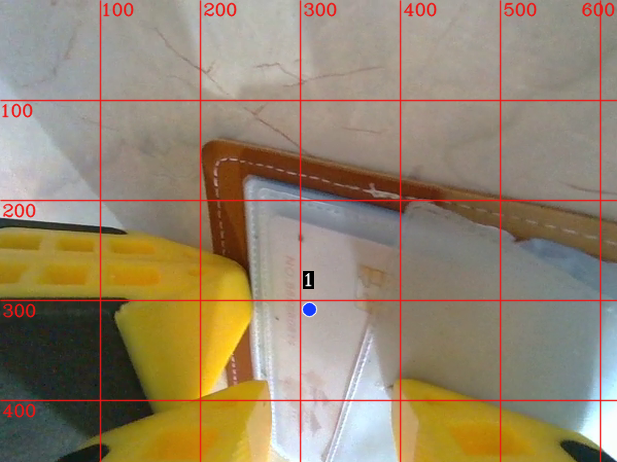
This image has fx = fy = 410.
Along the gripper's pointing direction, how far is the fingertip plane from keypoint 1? 1.4 centimetres
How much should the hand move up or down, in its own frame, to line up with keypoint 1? 1.6 centimetres up
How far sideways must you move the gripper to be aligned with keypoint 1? 0.5 centimetres left
